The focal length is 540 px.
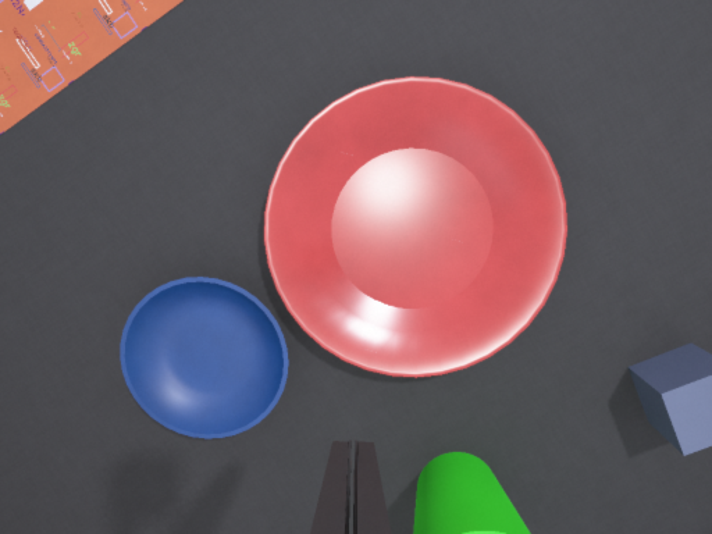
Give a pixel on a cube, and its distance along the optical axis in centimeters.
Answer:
(677, 395), 31.3 centimeters

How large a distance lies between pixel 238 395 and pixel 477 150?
0.727 ft

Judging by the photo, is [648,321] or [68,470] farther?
[68,470]

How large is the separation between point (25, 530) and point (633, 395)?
441 mm

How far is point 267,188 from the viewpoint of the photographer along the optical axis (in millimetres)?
342

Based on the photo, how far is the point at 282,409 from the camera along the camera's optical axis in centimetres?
37.0

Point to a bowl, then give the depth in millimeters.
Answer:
(203, 358), 360 millimeters

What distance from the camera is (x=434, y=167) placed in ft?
1.087

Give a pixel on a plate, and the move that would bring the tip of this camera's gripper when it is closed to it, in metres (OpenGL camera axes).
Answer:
(415,227), offset (0.038, 0.071, -0.203)

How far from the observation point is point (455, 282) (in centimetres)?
34.4

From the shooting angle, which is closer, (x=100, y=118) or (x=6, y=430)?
(x=100, y=118)

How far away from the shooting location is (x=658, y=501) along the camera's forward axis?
1.219 ft

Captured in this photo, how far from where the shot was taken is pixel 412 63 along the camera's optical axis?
12.77 inches

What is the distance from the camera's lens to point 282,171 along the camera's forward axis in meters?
0.317

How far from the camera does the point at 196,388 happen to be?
0.364 meters

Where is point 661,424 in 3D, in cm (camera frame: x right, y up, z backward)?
(19.1, -9.9, -33.7)

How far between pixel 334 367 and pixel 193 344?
0.095 m

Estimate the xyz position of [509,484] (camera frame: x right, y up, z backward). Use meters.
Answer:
(0.107, -0.151, -0.374)

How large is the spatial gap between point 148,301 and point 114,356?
0.199ft
